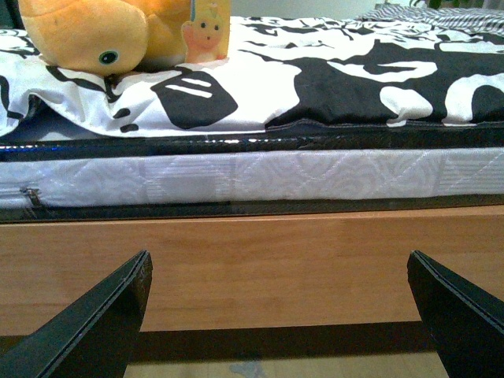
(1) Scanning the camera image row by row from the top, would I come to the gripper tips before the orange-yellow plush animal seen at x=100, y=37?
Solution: No.
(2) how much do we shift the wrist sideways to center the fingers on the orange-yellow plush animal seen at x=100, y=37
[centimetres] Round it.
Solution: Maybe 14 cm left.
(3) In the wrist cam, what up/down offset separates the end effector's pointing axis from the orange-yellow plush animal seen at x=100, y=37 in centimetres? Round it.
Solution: Just 5 cm up.
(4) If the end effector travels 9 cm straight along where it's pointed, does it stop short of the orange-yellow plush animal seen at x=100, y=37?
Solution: Yes.
